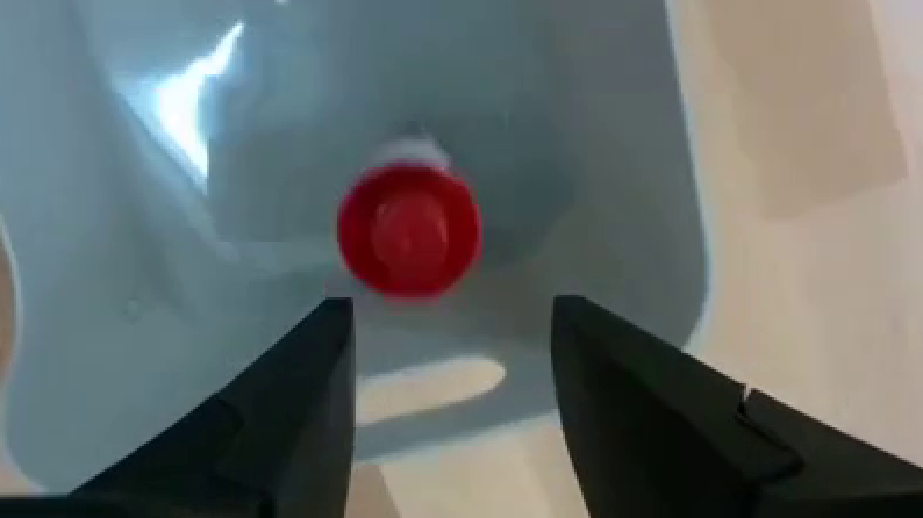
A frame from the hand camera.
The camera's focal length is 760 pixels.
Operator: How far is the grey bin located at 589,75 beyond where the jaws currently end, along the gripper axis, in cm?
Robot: 8.5 cm.
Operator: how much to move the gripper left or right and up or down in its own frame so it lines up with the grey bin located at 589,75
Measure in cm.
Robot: Right: 3.5 cm and up: 2.3 cm.
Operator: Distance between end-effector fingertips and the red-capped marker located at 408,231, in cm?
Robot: 2.7 cm.
